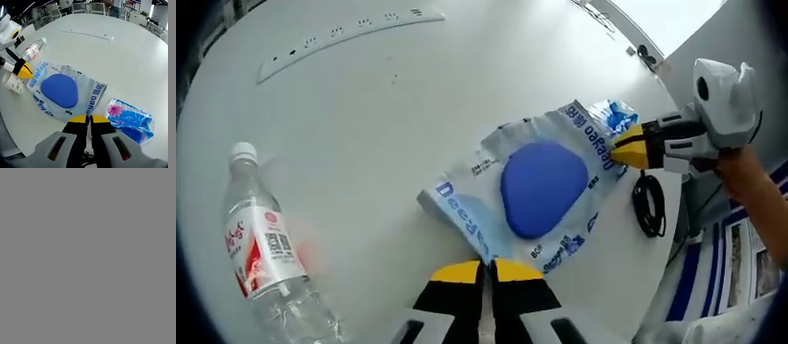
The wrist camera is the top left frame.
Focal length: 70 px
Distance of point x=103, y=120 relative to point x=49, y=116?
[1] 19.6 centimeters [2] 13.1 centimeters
[2]
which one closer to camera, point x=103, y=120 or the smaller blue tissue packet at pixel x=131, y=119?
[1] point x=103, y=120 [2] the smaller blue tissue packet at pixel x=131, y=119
[1]
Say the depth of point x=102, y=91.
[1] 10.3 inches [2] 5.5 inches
[2]
